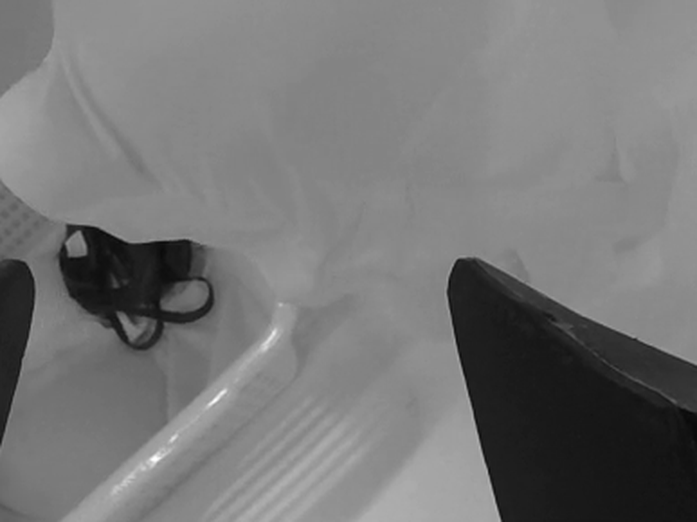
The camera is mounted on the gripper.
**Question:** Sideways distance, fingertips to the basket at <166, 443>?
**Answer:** 0.042 m to the left to line up with the basket at <166, 443>.

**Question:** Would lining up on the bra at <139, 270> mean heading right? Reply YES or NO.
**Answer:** NO

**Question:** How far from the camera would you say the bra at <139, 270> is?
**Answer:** 0.506 m.

